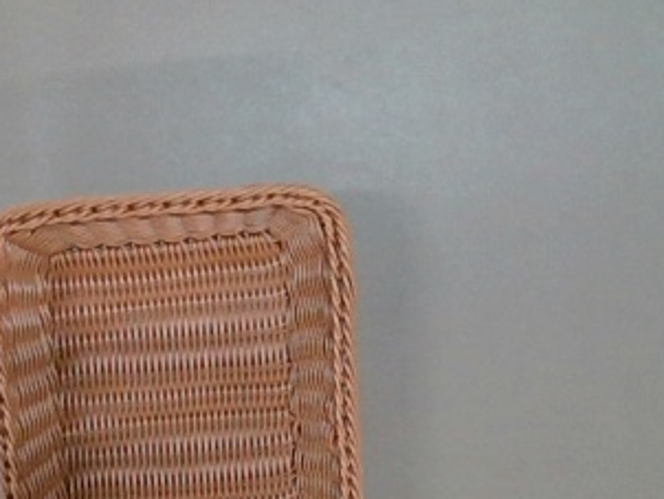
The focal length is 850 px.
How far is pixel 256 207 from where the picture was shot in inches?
22.27

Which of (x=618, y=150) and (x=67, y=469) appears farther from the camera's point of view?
(x=618, y=150)

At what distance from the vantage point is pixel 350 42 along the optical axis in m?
0.612

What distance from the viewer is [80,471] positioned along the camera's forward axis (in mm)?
594

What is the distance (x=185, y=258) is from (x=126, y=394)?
0.351 feet

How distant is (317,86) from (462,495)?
318 mm

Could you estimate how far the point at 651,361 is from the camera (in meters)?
0.653

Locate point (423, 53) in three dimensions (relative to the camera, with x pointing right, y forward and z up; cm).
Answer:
(6.2, 62.0, 13.6)

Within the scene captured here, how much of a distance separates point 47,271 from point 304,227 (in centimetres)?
18.4

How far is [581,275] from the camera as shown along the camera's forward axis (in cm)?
64.3

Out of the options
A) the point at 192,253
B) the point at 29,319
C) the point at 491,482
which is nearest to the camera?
the point at 29,319

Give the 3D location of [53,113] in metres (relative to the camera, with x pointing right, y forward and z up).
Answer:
(-0.195, 0.585, 0.096)

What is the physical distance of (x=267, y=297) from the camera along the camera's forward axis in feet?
1.997

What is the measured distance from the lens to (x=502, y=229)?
63.3 centimetres

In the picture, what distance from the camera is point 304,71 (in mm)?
609

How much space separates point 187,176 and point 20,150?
0.391 feet

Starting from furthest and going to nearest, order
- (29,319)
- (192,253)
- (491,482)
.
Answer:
(491,482) → (192,253) → (29,319)

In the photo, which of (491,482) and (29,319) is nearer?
(29,319)

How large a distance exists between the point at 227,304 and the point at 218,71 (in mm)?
164

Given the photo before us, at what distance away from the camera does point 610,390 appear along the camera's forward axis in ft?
2.133

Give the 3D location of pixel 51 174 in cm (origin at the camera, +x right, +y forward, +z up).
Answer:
(-19.8, 58.7, 5.3)

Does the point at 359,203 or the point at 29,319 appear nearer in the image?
the point at 29,319

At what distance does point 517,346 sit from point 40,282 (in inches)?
13.65
